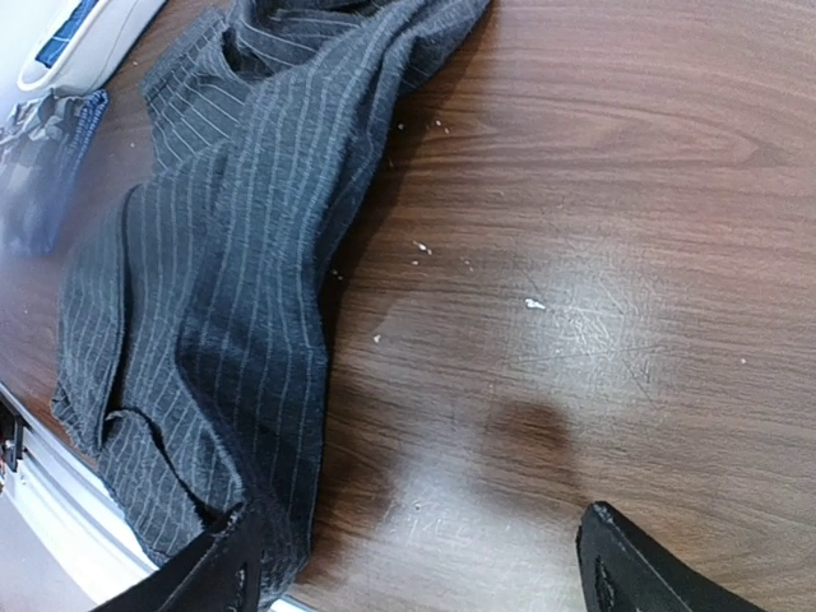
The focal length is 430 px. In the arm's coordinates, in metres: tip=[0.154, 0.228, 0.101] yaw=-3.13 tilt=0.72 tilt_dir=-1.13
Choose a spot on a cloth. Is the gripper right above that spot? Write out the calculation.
Cloth: pixel (194, 360)
Going straight down, the gripper lands at: (494, 473)
Error right in the image ≈ -0.131 m
Error up in the image ≈ 0.051 m
Image right, in the arm's axes = (cos(yaw), sin(yaw)) = (cos(-3.13), sin(-3.13)) = (-1.000, -0.012)
Image up, in the arm's axes = (-sin(yaw), cos(yaw)) = (0.012, -1.000)
Move = error right × image right + error up × image up = -0.131 × (-1.000, -0.012) + 0.051 × (0.012, -1.000) = (0.132, -0.049) m
Goal = tip + move = (0.154, 0.228) + (0.132, -0.049) = (0.286, 0.179) m
Distance to move = √(0.132² + (-0.049)²) = 0.141 m
Lined up (within 0.02 m)? 0.141 ≥ 0.02, so no
